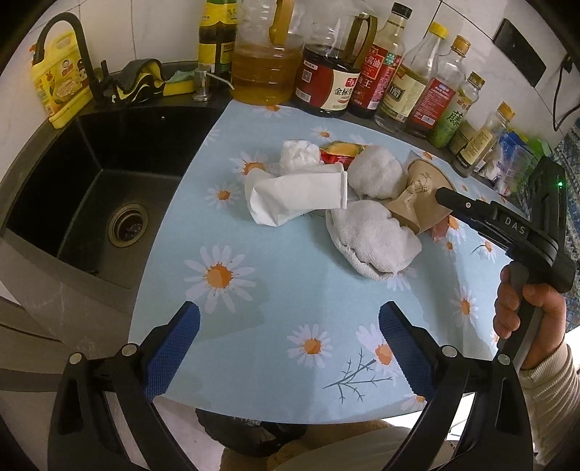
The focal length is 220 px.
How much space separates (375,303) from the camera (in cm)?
20.9

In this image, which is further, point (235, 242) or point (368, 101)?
point (368, 101)

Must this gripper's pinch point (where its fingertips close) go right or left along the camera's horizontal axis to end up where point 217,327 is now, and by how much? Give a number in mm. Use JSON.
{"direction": "left", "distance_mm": 63}

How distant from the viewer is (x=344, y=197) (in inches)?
6.55

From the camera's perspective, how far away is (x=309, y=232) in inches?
9.13

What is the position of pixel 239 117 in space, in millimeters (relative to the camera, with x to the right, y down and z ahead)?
(-80, -191, 300)

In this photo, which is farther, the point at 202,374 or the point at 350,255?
the point at 350,255

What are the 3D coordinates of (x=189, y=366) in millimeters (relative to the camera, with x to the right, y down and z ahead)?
(-86, 105, 155)

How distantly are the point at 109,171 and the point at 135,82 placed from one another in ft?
0.884

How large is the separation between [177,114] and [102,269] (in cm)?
34.1

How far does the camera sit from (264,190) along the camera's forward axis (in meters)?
0.178

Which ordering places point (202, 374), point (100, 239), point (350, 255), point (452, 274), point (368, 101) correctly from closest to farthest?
point (202, 374) → point (350, 255) → point (452, 274) → point (368, 101) → point (100, 239)

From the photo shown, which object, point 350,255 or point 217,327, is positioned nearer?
point 217,327

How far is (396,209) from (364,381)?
17.4cm

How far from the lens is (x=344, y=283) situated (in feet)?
0.700

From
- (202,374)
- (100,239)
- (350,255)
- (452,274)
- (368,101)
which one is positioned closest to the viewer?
(202,374)

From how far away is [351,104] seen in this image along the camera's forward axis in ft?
1.148

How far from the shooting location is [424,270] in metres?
0.238

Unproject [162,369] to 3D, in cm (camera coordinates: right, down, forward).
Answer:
(-5.0, 4.9, 6.6)

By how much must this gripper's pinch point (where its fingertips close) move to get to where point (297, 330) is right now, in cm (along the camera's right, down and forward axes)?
(0.6, 4.3, 5.5)

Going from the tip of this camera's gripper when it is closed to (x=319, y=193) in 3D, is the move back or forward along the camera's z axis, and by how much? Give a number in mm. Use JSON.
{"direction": "forward", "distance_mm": 39}

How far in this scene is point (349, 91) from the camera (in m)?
0.300

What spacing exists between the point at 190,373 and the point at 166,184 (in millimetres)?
432

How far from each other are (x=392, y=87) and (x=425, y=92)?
7.0 centimetres

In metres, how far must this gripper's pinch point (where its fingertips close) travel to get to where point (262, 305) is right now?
0.068

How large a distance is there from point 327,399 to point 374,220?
17.2 cm

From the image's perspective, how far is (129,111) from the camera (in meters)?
0.293
